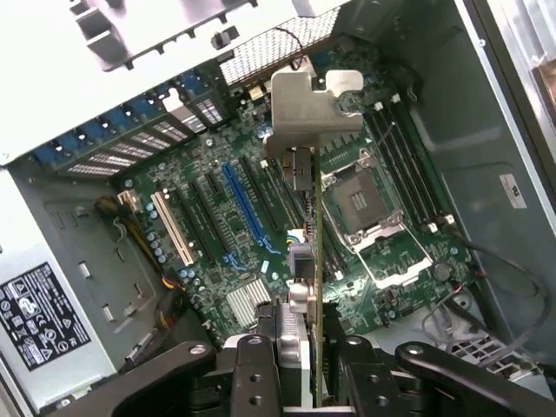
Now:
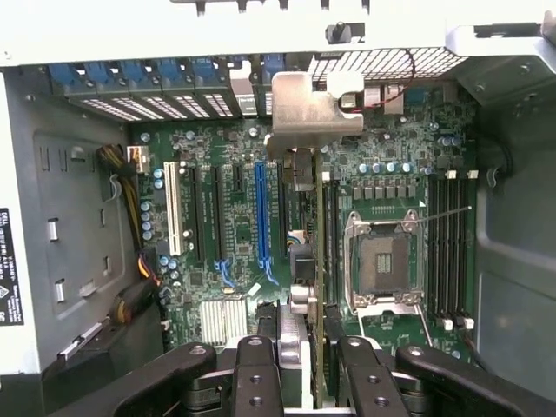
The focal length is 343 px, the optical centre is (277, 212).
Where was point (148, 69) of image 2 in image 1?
[105, 125]
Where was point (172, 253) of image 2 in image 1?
[186, 264]
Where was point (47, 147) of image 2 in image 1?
[56, 212]
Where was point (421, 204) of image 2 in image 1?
[368, 140]
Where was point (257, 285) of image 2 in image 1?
[265, 262]
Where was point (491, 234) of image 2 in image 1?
[434, 138]
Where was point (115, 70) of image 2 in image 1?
[83, 136]
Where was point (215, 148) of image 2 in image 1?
[185, 168]
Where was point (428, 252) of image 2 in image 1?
[391, 176]
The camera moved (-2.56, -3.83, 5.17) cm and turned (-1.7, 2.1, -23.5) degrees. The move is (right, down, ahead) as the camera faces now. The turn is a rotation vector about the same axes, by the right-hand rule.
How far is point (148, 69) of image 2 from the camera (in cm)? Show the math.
In image 1: (105, 125)
Lens distortion: small
With the camera's turn undone = (105, 125) rotated by (1.7, -2.1, 23.5) degrees = (140, 47)
Parallax in y = 47 − 69 = -22 px
Pixels from centre = 47 − 212 = -165 px
Depth = (focal length × move down − pixels from centre × move ahead) / parallax = (343 × (-3.83) − (-165) × 5.17) / (-22) = (-1313.69 − (-853.05)) / (-22) = -460.64 / (-22) = 20.9 cm
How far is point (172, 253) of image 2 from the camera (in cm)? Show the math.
In image 1: (186, 264)
Lens distortion: small
With the camera's turn undone = (186, 264) rotated by (1.7, -2.1, 23.5) degrees = (162, 211)
Parallax in y = 211 − 253 = -42 px
Pixels from centre = 211 − 212 = -1 px
Depth = (focal length × move down − pixels from centre × move ahead) / parallax = (343 × (-3.83) − (-1) × 5.17) / (-42) = (-1313.69 − (-5.17)) / (-42) = -1308.52 / (-42) = 31.2 cm
